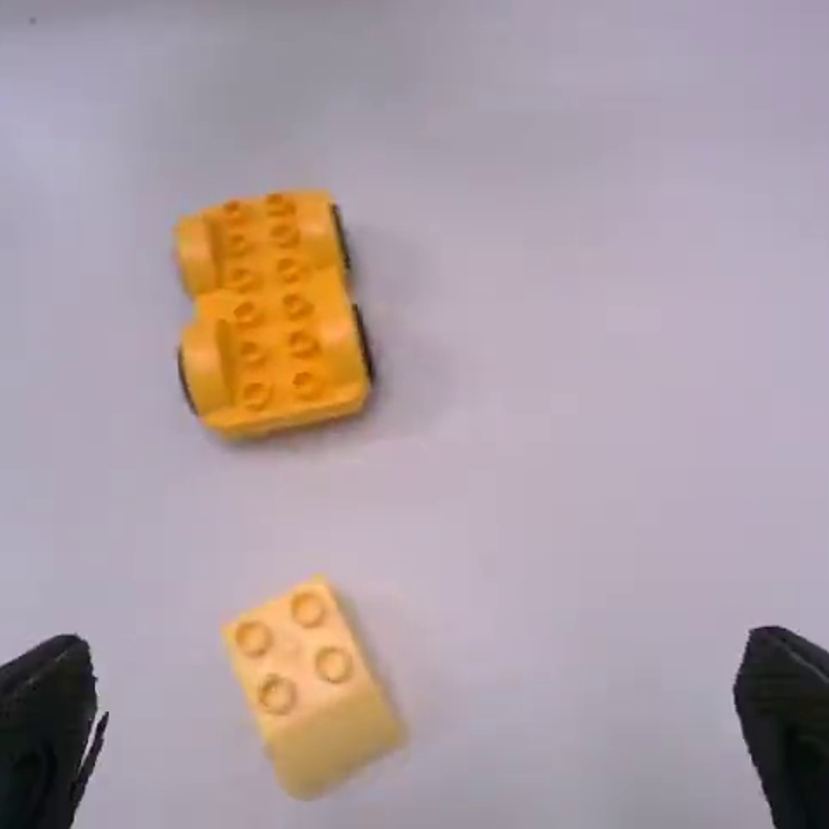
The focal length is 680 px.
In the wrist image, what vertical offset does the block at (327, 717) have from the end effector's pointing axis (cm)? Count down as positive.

+7.2

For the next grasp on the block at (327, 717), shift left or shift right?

left

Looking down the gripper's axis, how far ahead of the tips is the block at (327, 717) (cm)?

5.3

